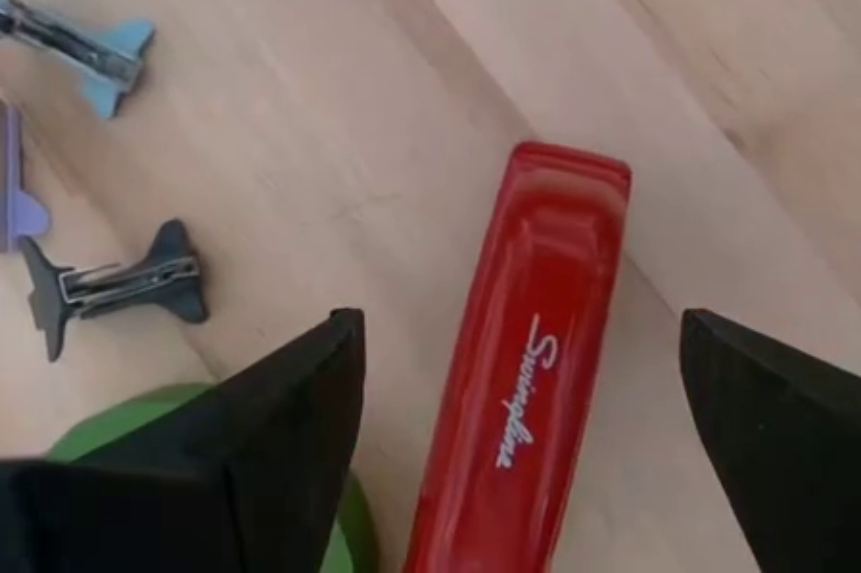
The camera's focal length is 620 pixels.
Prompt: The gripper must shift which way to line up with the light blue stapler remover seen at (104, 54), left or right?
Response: Left

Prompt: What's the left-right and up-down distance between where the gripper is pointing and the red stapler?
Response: Left 0 millimetres; down 28 millimetres

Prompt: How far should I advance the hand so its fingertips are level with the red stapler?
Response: 24 millimetres

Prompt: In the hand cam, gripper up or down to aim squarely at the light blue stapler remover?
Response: Up

